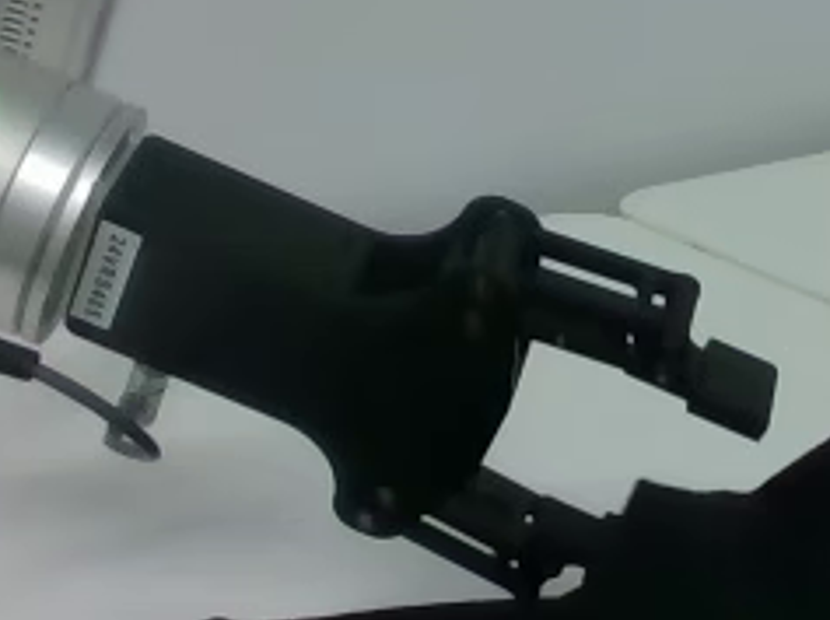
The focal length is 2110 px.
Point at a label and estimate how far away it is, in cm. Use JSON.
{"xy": [113, 253], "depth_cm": 46.8}
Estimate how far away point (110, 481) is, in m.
0.637
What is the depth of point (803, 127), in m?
1.003
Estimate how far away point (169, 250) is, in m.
0.468
